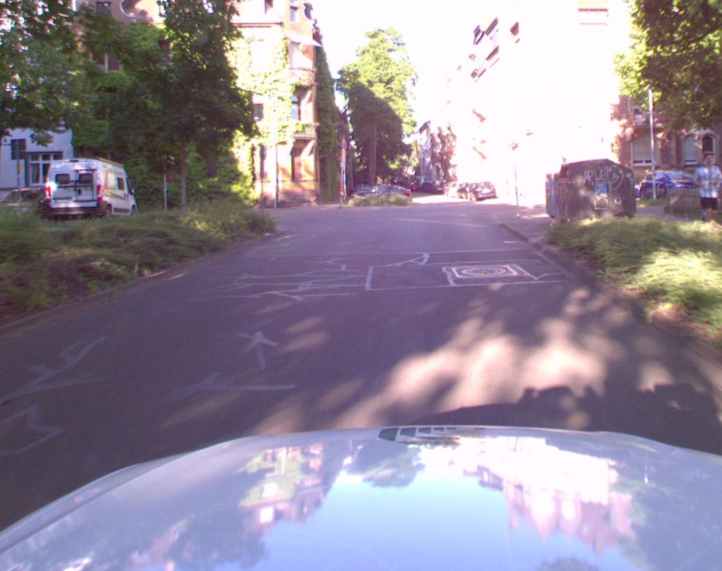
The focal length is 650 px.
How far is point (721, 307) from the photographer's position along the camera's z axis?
5714 millimetres

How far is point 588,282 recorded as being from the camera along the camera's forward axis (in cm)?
940

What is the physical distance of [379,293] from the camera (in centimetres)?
924

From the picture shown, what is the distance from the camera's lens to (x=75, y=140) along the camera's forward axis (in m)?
39.3

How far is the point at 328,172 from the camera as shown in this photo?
49788 millimetres

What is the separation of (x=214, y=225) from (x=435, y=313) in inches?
364

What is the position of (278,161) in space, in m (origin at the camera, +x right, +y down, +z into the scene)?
(-5.10, -7.71, 40.79)

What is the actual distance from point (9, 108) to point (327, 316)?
92.9 feet

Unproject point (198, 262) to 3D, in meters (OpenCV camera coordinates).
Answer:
(-3.20, -0.51, 13.54)

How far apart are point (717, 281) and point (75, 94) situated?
98.4ft

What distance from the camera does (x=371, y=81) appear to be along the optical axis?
6247 centimetres

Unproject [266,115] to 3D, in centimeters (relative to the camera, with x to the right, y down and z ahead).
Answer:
(-575, -1045, 4002)

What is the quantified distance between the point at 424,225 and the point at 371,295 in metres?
12.5

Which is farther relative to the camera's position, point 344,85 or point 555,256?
point 344,85

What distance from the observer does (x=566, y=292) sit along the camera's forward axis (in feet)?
28.1

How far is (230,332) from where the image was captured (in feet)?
23.7

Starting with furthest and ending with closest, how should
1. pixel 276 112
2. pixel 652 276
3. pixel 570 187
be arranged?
pixel 276 112, pixel 570 187, pixel 652 276

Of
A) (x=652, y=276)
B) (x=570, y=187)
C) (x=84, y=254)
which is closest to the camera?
(x=652, y=276)

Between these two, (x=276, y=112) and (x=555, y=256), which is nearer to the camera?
(x=555, y=256)

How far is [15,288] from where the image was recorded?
8458 millimetres

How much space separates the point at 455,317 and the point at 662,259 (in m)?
2.63

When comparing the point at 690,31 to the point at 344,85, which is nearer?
the point at 690,31

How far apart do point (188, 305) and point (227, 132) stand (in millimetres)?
9768
